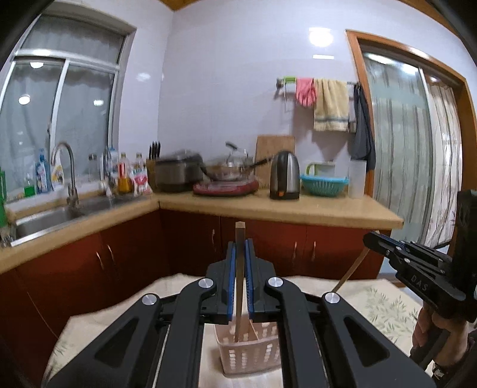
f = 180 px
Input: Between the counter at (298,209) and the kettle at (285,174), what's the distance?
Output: 18.2 cm.
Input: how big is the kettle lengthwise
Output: 22.6 cm.
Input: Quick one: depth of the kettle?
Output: 79.6 cm.
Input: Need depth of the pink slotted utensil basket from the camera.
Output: 21.0 cm.
